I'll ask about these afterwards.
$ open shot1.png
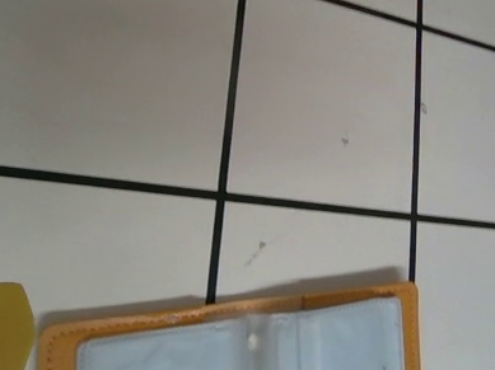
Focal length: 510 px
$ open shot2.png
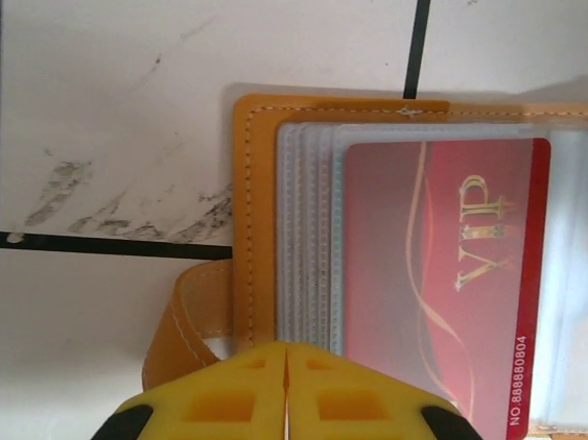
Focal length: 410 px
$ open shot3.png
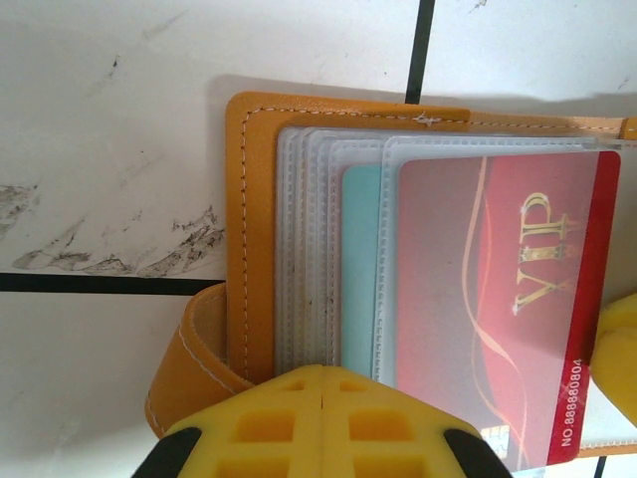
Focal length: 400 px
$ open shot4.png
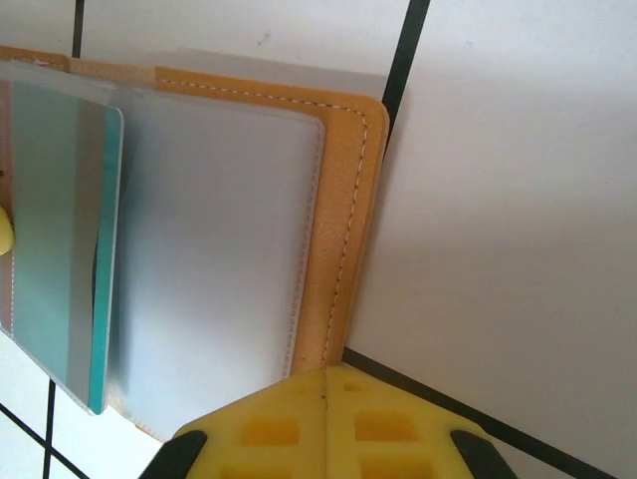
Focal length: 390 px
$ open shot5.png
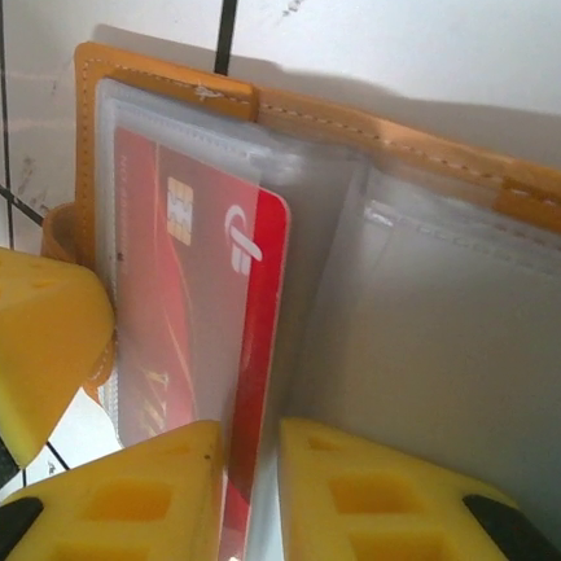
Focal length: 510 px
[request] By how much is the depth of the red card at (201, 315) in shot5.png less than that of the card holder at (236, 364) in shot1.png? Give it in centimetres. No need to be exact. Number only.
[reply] 10
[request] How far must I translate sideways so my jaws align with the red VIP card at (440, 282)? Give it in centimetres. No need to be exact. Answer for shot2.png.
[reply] right: 4
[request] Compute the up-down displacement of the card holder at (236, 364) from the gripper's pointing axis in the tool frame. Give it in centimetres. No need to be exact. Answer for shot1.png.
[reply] down: 10
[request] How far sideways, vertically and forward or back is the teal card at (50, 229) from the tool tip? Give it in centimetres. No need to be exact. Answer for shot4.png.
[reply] left: 8 / up: 3 / forward: 3
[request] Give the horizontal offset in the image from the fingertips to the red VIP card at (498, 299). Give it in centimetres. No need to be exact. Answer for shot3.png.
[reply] right: 4
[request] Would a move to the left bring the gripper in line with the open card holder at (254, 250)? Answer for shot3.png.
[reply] yes
